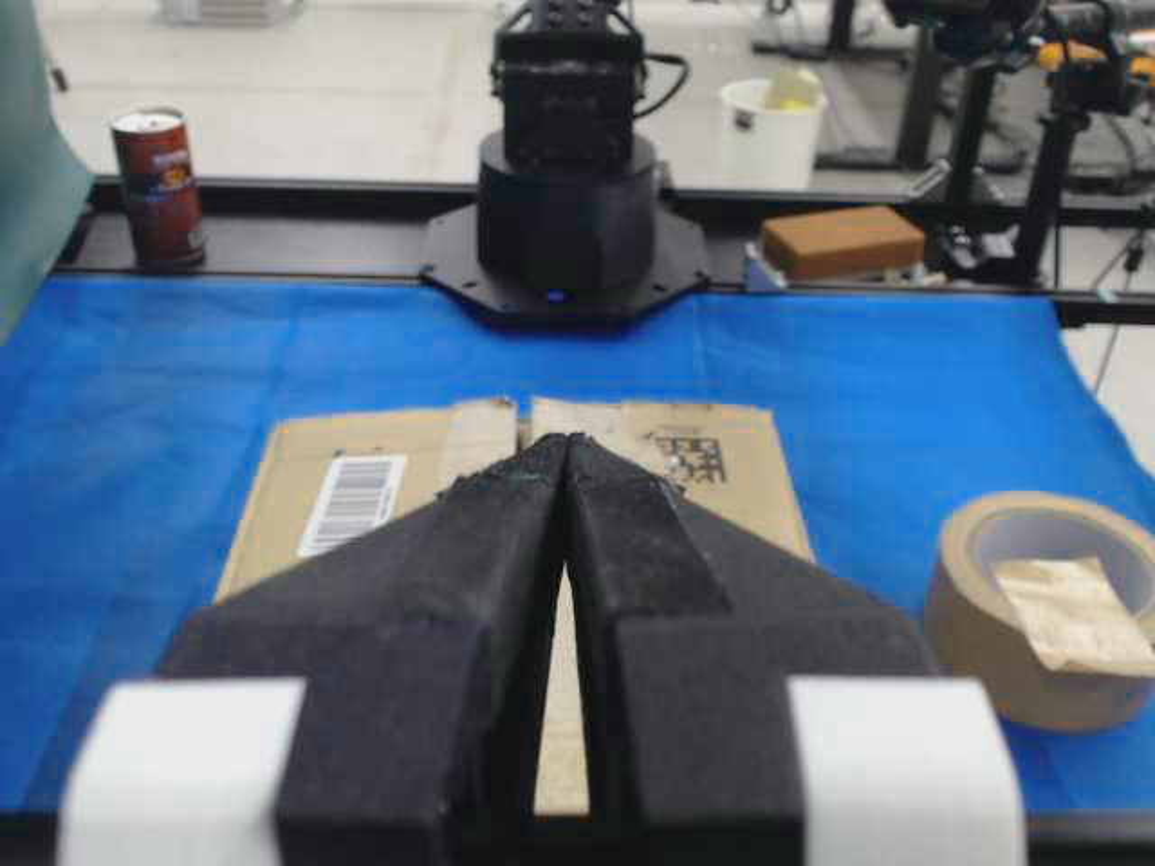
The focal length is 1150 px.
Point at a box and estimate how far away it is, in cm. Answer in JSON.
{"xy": [343, 488], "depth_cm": 44.6}
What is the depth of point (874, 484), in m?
0.640
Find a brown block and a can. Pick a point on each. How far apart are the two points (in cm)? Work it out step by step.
Brown block: at (868, 240), depth ≈ 85.2 cm
Can: at (159, 179), depth ≈ 84.8 cm
Offset across the image ≈ 52.7 cm
Depth offset = 85.2 - 84.8 = 0.4 cm
Total distance = √(offset across the image² + depth offset²) = √(52.7² + 0.4²) = 52.7 cm
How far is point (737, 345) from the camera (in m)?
0.764
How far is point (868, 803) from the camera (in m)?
0.063
